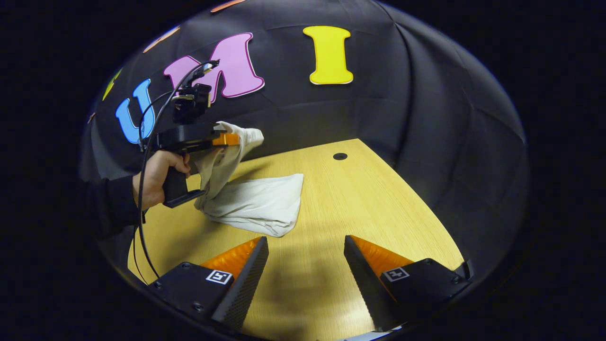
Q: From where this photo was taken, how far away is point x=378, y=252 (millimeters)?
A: Roughly 100 mm.
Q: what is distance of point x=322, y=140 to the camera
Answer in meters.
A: Roughly 0.635 m.
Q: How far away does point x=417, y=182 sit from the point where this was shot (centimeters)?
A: Roughly 52.3 cm.
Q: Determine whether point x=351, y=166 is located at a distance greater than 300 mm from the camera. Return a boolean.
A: True
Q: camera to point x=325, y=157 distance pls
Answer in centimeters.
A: Roughly 55.9 cm.
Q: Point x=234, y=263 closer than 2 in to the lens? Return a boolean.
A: False
